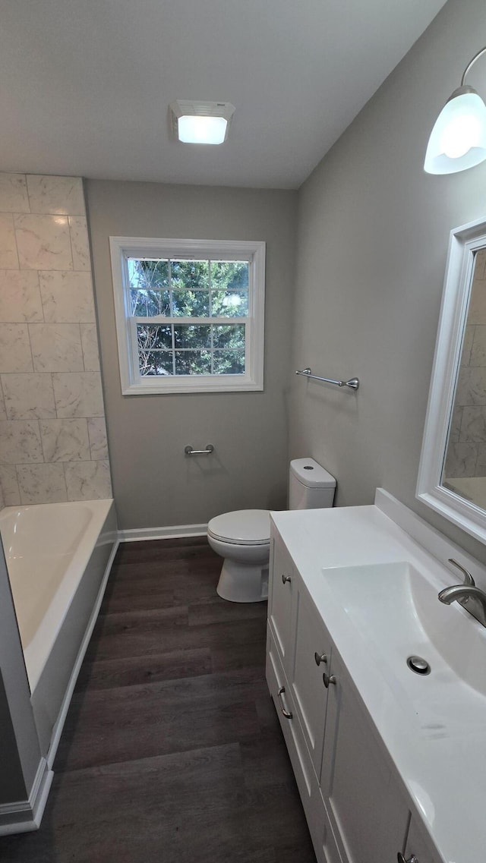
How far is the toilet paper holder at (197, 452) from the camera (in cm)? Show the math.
Opposite edges: (184, 451), (214, 450)
Actual size ≈ 21.1 cm
Size in pixels = √((214 − 184)² + (451 − 450)²) = 30 px
Focal length ≈ 390 px
Depth = focal length × actual size ÷ size in pixels = 390 × 21.1 ÷ 30 = 274.3 cm
